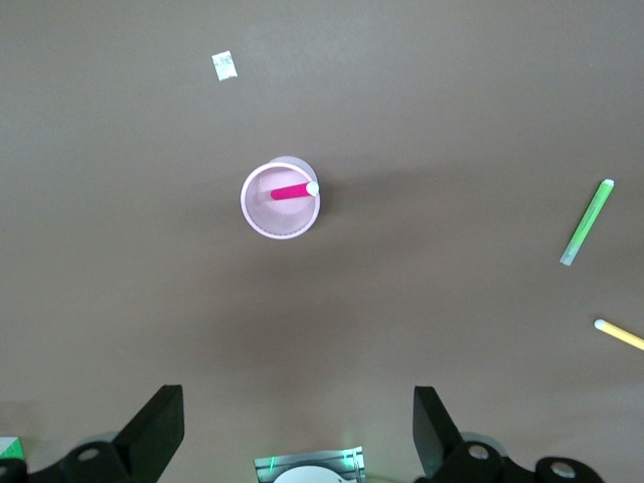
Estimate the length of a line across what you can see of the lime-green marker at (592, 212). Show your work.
Actual span ~ 13.2 cm
Edges: (564, 264), (610, 179)
Span in the image = sqrt((610 - 564)**2 + (264 - 179)**2) = 97 px
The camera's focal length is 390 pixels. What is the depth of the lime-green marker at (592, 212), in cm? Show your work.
Depth = focal length * actual span / span in the image = 390 * 13.2 / 97 = 53.1 cm
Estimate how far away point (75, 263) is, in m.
0.569
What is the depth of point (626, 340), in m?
0.614
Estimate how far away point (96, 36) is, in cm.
47.6
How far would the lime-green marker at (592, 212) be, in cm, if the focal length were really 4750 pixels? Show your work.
Depth = focal length * actual span / span in the image = 4750 * 13.2 / 97 = 646.4 cm
